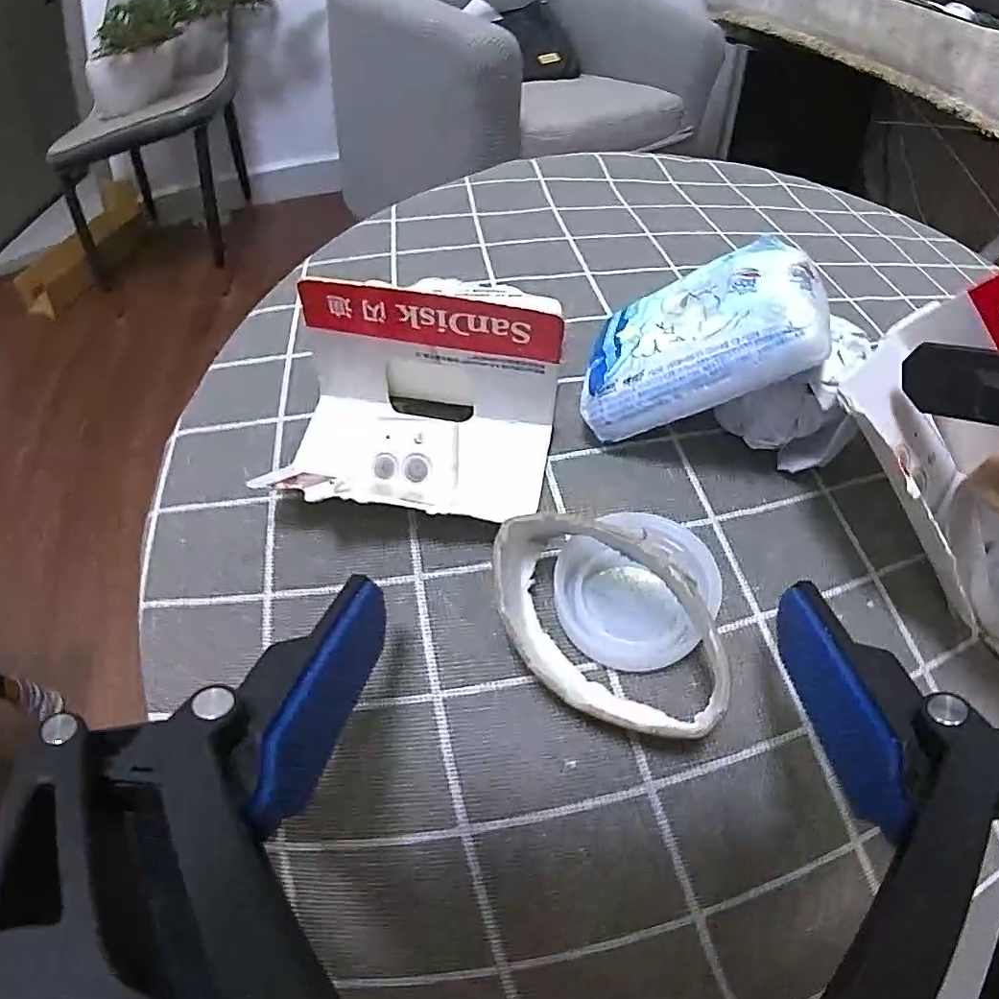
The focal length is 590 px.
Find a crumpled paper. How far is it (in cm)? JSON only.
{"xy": [785, 407], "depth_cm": 15.9}
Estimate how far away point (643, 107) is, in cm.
101.6
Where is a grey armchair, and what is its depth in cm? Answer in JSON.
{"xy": [507, 71], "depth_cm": 70.2}
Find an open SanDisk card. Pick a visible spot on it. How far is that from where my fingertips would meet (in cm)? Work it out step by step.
Where the fingertips would meet: at (577, 581), depth ≈ 13.1 cm
Open SanDisk card: at (430, 388), depth ≈ 17.0 cm
Forward = object depth − fingertip depth = 17.0 − 13.1 = 3.9 cm
Right of the fingertips ≈ -4.3 cm
Down from the fingertips ≈ -4.6 cm
Straight-line distance = √(forward² + right² + down²) = √(3.9² + (-4.3)² + (-4.6)²) = 7.4 cm
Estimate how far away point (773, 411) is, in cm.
16.2
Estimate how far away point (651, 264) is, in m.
0.26
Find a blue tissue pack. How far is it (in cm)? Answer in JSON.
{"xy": [708, 340], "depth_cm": 14.9}
